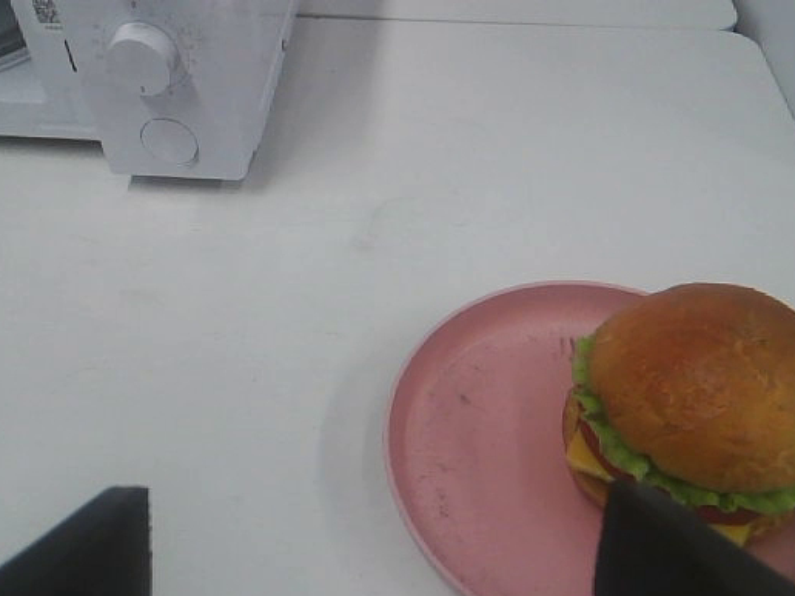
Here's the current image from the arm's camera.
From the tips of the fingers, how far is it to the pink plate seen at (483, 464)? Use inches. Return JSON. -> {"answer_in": 10.9}
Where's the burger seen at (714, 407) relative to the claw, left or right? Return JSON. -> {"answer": "right"}
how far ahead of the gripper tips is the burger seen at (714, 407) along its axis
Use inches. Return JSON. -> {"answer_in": 6.4}
